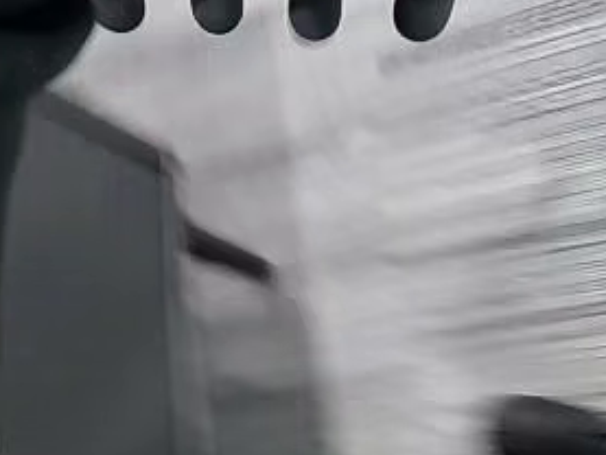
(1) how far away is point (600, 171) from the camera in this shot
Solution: 24.5 inches
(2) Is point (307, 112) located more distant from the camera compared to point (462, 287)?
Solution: yes
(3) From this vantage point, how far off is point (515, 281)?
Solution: 25.0 inches
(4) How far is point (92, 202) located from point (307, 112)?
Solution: 15.2 inches
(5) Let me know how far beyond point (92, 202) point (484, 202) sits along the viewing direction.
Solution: 9.4 inches
